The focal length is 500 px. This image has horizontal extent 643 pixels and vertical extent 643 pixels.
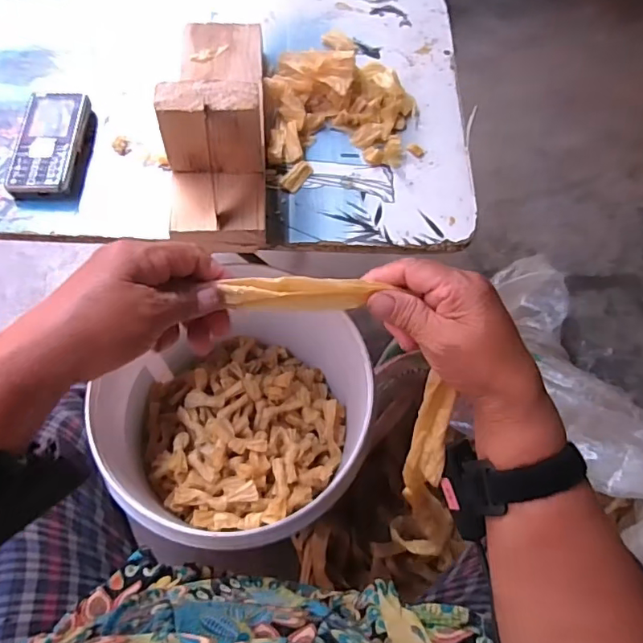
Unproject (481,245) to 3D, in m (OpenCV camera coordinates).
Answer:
(0.374, -0.178, 1.179)

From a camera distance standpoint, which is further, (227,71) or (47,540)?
(227,71)

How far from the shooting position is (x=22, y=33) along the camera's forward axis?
56.7cm

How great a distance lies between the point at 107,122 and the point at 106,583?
0.449m

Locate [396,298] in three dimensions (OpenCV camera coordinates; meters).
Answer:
(0.049, -0.015, 0.326)

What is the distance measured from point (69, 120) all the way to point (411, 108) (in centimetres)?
34.8

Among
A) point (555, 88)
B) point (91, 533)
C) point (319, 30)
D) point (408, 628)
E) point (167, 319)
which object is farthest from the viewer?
point (555, 88)

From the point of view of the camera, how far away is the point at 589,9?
4.702 feet

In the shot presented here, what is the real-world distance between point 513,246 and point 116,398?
88.9 cm

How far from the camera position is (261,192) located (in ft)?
1.484

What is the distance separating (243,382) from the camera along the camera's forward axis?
679mm

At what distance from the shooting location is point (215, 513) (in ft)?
1.927

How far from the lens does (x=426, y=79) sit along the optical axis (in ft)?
1.862

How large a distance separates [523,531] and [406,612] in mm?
159

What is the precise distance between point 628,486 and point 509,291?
1.331 feet

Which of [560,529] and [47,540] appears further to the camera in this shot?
[47,540]

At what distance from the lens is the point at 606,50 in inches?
55.58

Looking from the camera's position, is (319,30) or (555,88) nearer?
(319,30)

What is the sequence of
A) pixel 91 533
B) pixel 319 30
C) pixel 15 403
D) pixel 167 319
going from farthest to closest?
pixel 319 30 → pixel 91 533 → pixel 167 319 → pixel 15 403

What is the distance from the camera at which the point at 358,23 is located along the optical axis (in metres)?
0.602

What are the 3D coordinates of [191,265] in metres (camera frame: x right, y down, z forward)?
(-0.080, -0.034, 0.309)

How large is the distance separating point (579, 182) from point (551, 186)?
0.148 m

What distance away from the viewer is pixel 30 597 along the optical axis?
41.3 centimetres
